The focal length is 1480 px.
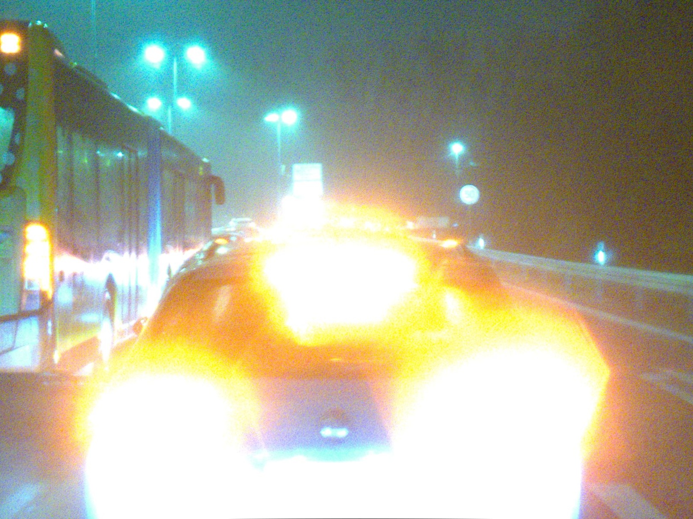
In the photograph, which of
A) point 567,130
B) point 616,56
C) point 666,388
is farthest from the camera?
point 567,130

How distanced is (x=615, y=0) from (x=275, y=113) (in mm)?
48760

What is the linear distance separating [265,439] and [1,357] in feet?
21.6

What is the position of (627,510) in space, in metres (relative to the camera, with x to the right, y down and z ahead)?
(1.55, 1.38, 8.20)

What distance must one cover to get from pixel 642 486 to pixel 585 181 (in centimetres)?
5183

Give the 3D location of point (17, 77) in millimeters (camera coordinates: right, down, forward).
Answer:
(-2395, -1322, 10817)

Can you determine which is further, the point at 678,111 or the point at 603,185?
the point at 603,185

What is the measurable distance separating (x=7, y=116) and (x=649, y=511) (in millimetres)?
5478

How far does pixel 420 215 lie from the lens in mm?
4819

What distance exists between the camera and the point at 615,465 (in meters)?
9.73

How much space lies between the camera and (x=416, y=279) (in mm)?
5057

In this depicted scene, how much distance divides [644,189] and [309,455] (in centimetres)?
4690

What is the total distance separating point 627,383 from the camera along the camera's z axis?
14.8 metres

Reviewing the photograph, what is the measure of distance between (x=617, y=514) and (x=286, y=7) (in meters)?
4.23

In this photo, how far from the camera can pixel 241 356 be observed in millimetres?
4822

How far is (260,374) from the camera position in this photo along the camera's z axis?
474cm

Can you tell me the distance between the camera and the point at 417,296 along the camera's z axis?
202 inches

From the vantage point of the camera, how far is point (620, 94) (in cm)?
4562

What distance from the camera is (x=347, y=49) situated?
4.90m

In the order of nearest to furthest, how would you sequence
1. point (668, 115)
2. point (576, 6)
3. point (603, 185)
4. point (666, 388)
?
1. point (666, 388)
2. point (668, 115)
3. point (576, 6)
4. point (603, 185)

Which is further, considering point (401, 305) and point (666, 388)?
point (666, 388)

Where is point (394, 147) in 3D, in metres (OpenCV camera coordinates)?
(0.15, -0.35, 4.70)
